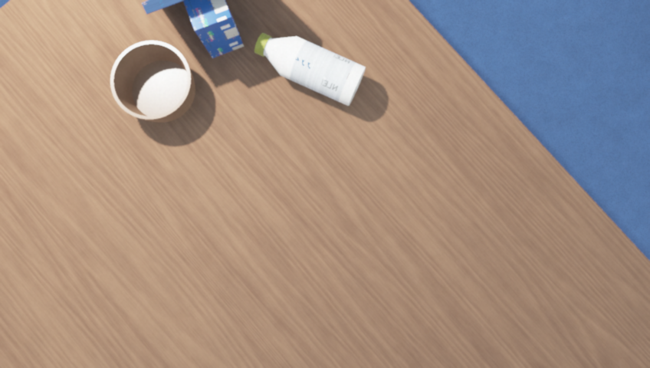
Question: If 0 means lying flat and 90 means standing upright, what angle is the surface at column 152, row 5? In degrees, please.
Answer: around 29 degrees

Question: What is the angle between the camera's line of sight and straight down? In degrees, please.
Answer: around 5 degrees

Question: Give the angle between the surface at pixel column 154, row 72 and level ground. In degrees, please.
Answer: around 0 degrees

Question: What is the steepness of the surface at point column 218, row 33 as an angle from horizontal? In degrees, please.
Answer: around 90 degrees

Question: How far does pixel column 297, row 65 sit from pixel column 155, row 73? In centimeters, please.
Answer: around 21.5 cm

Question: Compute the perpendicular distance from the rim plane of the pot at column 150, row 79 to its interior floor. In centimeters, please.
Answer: around 5.1 cm

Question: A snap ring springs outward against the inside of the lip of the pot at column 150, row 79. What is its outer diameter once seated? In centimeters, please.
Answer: around 10.0 cm

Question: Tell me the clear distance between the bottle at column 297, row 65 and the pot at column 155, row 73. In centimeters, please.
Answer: around 9.2 cm

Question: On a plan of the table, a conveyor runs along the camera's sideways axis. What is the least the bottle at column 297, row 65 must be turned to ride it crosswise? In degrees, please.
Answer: around 68 degrees

